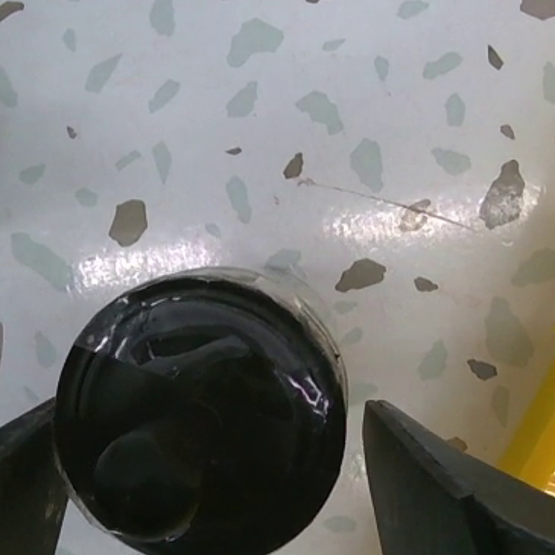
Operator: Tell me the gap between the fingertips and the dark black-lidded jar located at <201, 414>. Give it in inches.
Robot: 1.4 inches.
